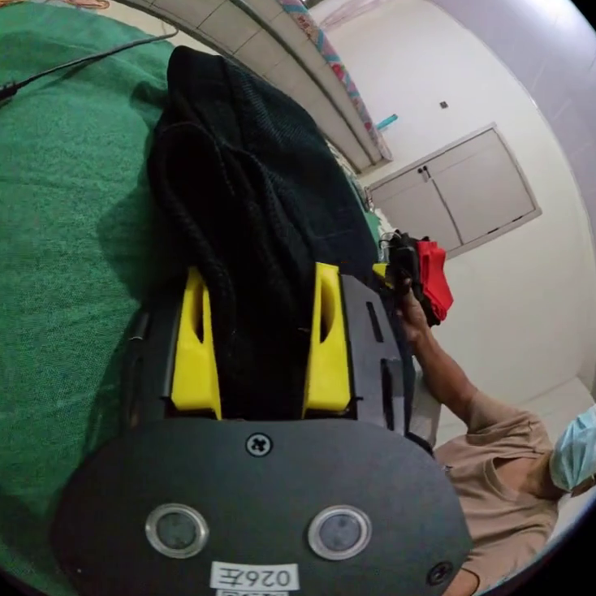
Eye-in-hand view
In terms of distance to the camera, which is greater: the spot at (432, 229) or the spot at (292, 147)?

The spot at (432, 229)

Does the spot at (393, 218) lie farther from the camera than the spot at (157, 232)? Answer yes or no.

Yes

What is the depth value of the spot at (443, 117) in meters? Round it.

2.14 metres

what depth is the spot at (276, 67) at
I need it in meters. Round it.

0.89 metres

